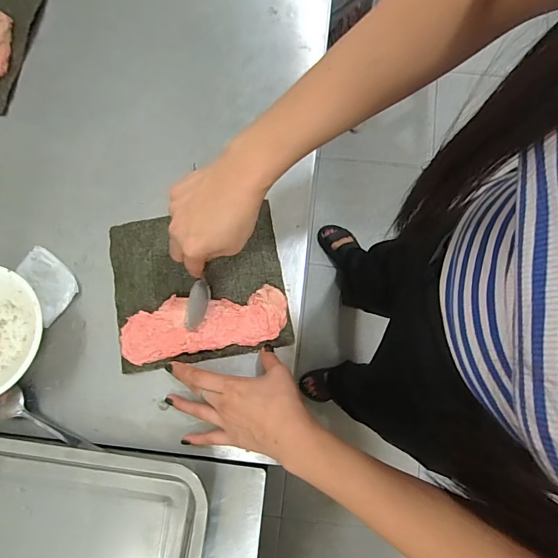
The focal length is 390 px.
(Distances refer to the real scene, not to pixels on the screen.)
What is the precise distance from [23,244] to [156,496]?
0.335 metres

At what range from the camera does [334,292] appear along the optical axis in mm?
1275

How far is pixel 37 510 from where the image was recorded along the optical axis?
0.376 meters

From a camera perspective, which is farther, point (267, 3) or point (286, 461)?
point (267, 3)

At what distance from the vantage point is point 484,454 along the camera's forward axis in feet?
1.473

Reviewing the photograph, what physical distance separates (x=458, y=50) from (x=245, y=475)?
0.422m

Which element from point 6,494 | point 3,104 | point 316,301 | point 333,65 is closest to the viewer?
point 333,65

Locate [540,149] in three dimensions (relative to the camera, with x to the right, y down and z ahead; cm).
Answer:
(10.8, -5.2, 17.1)

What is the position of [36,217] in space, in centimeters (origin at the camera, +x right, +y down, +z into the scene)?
(-30.0, -7.1, 48.0)

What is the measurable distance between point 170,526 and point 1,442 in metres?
0.187

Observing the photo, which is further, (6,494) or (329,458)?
(6,494)

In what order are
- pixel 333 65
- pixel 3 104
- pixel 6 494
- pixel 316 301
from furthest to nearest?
pixel 316 301
pixel 3 104
pixel 6 494
pixel 333 65

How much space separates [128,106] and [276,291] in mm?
307

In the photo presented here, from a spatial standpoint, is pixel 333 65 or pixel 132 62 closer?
pixel 333 65

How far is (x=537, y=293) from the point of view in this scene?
0.167 meters

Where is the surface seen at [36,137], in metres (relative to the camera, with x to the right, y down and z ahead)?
(-0.308, -0.175, 0.504)

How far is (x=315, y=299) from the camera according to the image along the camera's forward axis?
50.33 inches

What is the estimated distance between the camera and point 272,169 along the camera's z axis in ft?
1.063

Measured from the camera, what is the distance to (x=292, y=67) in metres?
0.541

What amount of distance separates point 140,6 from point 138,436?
0.551 m

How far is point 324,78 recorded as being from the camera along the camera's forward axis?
11.88 inches

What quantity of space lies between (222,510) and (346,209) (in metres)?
1.095

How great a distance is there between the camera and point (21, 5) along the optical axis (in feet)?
1.812
